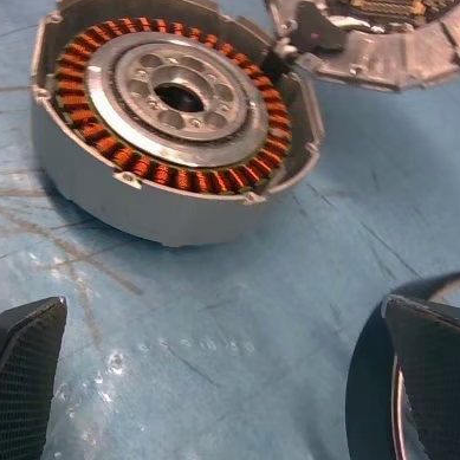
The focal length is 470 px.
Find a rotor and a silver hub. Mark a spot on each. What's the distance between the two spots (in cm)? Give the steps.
Rotor: pixel (392, 445), depth ≈ 10.6 cm
Silver hub: pixel (175, 96), depth ≈ 15.4 cm
Difference in the image plane ≈ 11.0 cm
Depth difference = 15.4 - 10.6 = 4.8 cm
Straight-line distance = sqrt(difference in the image plane^2 + depth difference^2) = sqrt(11.0^2 + 4.8^2) = 12.0 cm
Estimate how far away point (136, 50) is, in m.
0.150
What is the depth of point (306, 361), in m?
0.148
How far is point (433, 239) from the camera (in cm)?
19.2
